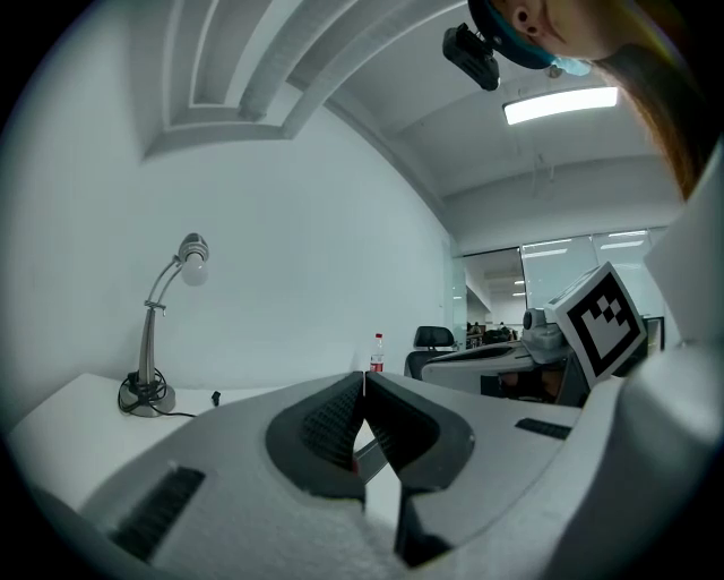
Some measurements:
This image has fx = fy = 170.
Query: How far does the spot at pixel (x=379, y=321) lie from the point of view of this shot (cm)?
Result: 101.5
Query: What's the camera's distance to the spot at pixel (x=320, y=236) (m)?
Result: 0.765
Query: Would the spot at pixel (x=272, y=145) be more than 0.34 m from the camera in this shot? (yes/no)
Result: Yes
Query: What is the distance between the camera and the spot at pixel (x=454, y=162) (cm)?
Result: 204.5
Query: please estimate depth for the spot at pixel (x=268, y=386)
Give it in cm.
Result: 54.0
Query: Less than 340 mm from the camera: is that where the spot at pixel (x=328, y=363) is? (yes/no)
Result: No
